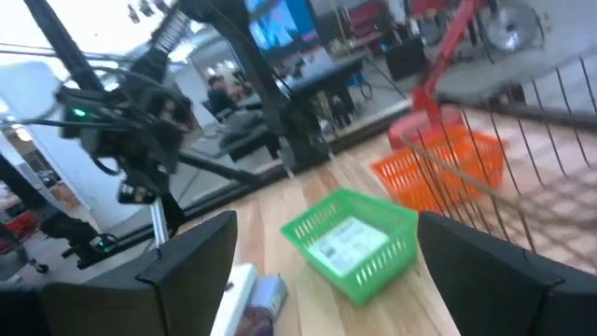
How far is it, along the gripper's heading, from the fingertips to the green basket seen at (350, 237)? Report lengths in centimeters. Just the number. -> 24.1
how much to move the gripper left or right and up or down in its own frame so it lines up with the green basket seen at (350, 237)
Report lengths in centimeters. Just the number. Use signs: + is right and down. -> 5.4, 16.4
